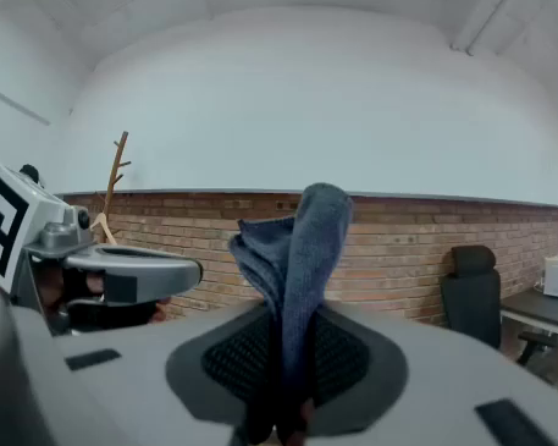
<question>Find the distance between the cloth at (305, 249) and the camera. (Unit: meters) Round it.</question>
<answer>0.10 m.</answer>
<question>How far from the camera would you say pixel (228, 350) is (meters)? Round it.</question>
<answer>0.07 m from the camera.</answer>
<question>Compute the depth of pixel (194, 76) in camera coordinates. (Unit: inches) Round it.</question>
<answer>Around 38 in.</answer>
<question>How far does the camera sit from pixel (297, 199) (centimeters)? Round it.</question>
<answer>97 cm or so.</answer>
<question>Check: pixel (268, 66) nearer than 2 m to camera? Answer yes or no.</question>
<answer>yes</answer>
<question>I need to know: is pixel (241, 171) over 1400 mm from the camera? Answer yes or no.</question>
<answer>no</answer>
